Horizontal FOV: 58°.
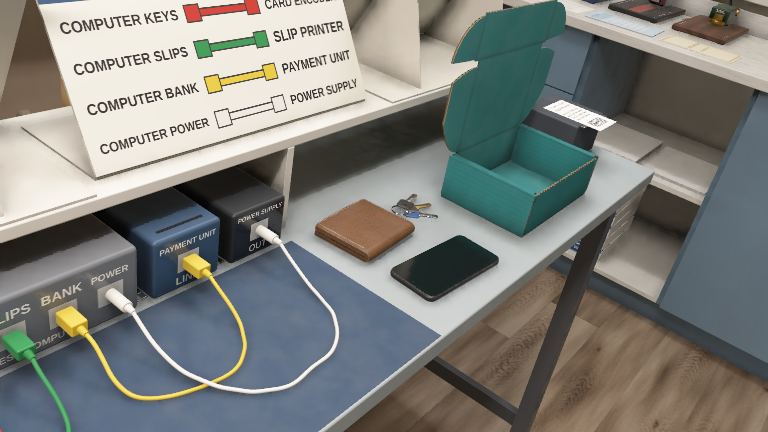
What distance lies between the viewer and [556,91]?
2.282 metres

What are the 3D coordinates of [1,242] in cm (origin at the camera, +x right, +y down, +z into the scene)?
(-33.1, 2.3, 60.3)

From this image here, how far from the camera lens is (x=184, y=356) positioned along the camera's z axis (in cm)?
69.2

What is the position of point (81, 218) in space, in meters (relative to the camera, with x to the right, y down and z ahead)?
(-0.315, 0.003, 0.726)

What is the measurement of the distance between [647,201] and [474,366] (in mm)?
1185

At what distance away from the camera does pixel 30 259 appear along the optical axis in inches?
25.79

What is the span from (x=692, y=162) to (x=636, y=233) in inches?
16.05

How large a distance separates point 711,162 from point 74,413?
233.4 centimetres

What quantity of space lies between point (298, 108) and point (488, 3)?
506mm

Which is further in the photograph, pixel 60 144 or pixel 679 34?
pixel 679 34

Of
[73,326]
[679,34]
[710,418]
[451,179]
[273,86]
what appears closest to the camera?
[73,326]

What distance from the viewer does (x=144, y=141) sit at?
0.726m

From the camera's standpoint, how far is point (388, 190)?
1.062 metres

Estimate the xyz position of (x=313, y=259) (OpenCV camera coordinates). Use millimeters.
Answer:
(-88, 54, 872)

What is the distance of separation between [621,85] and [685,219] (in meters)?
0.597

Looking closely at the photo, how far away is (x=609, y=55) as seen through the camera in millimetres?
2302

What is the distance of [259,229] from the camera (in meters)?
0.837

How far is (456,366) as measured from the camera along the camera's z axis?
2.034m

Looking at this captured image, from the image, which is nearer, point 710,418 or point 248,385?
point 248,385

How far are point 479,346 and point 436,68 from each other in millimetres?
1178

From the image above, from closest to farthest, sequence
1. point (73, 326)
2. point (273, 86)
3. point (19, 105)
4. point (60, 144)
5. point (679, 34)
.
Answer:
point (73, 326) < point (60, 144) < point (273, 86) < point (679, 34) < point (19, 105)

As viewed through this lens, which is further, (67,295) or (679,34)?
(679,34)

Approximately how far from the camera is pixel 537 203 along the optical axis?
99.2 centimetres
